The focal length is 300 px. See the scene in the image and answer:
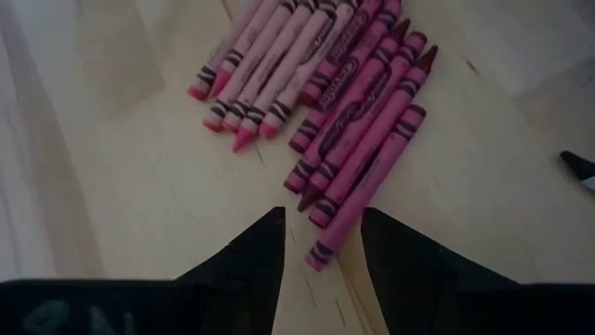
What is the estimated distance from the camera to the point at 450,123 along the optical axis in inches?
4.90

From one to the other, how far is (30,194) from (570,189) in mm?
256

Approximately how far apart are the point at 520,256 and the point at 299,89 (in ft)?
0.358

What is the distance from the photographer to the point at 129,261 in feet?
0.476

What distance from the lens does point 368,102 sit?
5.01 inches

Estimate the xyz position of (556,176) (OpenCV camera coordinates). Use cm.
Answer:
(9.8, 0.2, 11.3)

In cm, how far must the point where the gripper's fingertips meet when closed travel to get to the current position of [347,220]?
1.5

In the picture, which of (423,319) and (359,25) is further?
(359,25)

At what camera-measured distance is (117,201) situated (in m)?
0.152

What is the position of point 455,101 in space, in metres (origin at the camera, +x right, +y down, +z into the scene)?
(0.065, -0.029, 0.126)

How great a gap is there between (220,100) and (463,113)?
107 millimetres

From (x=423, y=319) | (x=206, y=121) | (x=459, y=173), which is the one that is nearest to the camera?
(x=423, y=319)

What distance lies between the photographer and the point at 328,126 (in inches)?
5.08

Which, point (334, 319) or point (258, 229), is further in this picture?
point (334, 319)

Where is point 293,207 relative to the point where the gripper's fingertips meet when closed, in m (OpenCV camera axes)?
(-0.013, -0.003, 0.023)

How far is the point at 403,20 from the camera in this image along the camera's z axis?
0.136 metres

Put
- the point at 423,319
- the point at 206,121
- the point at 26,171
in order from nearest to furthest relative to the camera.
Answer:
the point at 423,319, the point at 206,121, the point at 26,171

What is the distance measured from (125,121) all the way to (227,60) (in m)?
0.065

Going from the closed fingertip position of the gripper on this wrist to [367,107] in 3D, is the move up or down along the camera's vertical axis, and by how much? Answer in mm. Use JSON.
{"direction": "up", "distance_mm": 45}

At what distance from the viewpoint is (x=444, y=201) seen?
120mm

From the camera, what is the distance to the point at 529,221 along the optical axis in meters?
0.113

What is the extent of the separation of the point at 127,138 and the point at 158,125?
0.019 meters

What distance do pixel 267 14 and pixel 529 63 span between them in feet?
0.380

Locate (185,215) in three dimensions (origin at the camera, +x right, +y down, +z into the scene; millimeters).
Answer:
(-54, 21, 143)

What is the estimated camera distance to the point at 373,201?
4.96 inches

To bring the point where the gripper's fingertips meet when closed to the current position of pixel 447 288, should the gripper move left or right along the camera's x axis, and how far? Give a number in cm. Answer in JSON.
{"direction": "right", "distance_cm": 1.8}

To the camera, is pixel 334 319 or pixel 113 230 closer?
pixel 334 319
